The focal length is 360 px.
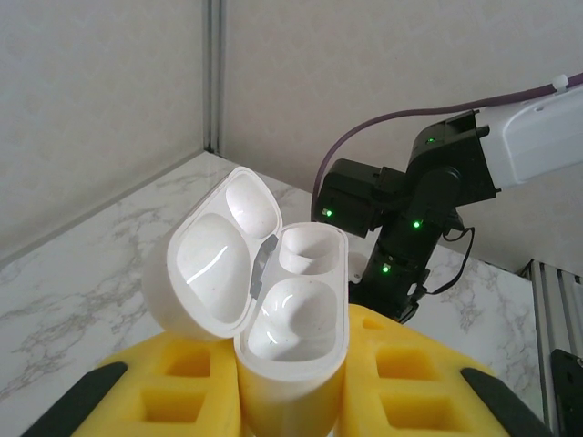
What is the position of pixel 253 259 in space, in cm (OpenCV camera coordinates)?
(-0.9, 1.0, 8.5)

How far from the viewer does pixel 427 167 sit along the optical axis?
0.294 metres

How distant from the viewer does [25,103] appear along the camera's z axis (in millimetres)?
457

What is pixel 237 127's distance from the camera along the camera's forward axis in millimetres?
830

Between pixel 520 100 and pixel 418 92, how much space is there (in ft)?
1.185

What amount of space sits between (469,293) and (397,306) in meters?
0.272

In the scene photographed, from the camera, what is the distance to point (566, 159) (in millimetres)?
260

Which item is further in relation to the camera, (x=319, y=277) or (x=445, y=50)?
(x=445, y=50)

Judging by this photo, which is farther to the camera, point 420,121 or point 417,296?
point 420,121

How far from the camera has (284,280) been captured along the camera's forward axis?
7.9 cm

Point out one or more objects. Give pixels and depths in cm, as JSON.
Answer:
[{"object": "open white charging case", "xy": [273, 291], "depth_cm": 7.7}]

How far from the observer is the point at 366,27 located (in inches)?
23.66

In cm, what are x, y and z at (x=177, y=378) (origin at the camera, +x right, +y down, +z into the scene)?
(-1.8, 2.6, 5.8)

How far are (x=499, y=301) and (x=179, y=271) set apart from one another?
24.95 inches

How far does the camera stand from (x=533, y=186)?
605 mm

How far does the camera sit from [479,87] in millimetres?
570

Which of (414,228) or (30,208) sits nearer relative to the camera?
(414,228)

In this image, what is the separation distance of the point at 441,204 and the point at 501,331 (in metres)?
0.343
